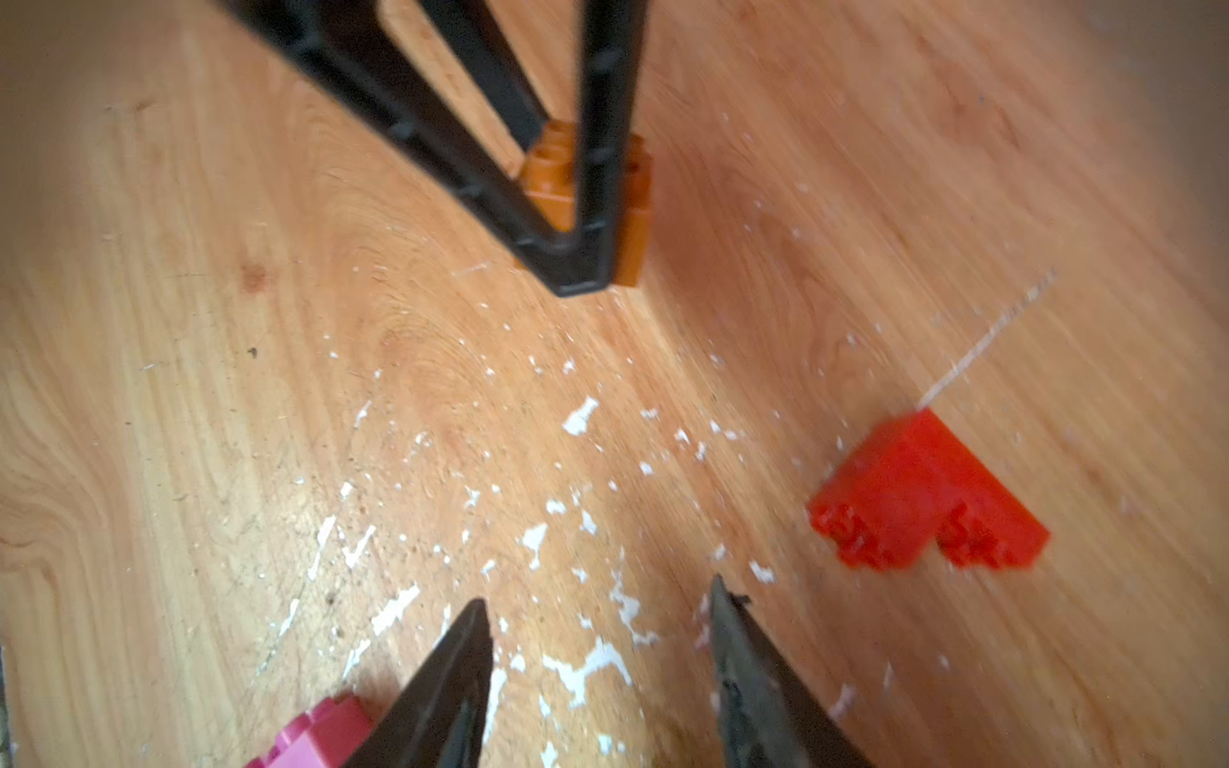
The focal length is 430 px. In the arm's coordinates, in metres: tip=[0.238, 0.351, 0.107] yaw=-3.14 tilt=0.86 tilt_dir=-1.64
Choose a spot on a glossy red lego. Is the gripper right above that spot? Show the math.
Glossy red lego: at (911, 491)
Where the gripper would land: (585, 593)
Error right in the image ≈ 0.129 m
Error up in the image ≈ 0.037 m
Image right, in the arm's axes = (cos(yaw), sin(yaw)) = (cos(-3.14), sin(-3.14)) = (-1.000, -0.002)
Image up, in the arm's axes = (-sin(yaw), cos(yaw)) = (0.002, -1.000)
Move = error right × image right + error up × image up = 0.129 × (-1.000, -0.002) + 0.037 × (0.002, -1.000) = (-0.129, -0.037) m
Goal = tip + move = (0.238, 0.351) + (-0.129, -0.037) = (0.109, 0.314) m
Distance to move = √((-0.129)² + (-0.037)²) = 0.134 m
Lined up (within 0.02 m)? 0.134 ≥ 0.02, so no
